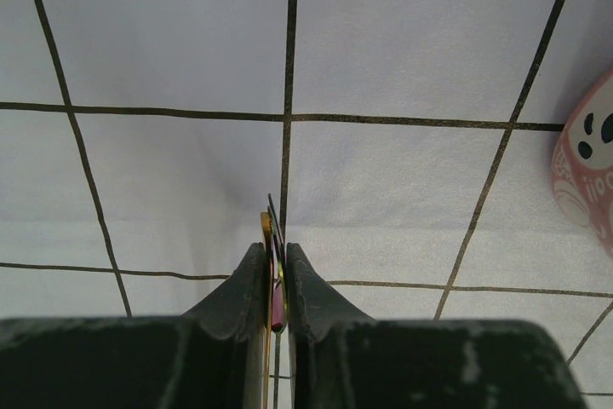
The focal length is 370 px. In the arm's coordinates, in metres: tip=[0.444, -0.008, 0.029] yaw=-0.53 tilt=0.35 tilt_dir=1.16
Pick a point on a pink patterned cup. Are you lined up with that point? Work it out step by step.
Pink patterned cup: at (595, 161)
Going straight down, the gripper lands at: (278, 227)
Error right in the picture: about 0.102 m
Error up in the picture: about 0.045 m
Picture right, in the arm's axes = (cos(yaw), sin(yaw)) = (cos(-0.53), sin(-0.53)) = (0.863, -0.506)
Picture up, in the arm's axes = (-sin(yaw), cos(yaw)) = (0.506, 0.863)
Move = error right * picture right + error up * picture up = 0.102 * (0.863, -0.506) + 0.045 * (0.506, 0.863) = (0.111, -0.013) m
New position = tip + move = (0.444, -0.008) + (0.111, -0.013) = (0.555, -0.021) m
Length of the move = sqrt(0.111^2 + (-0.013)^2) = 0.112 m
Lined up (within 0.02 m)? 0.112 >= 0.02, so no
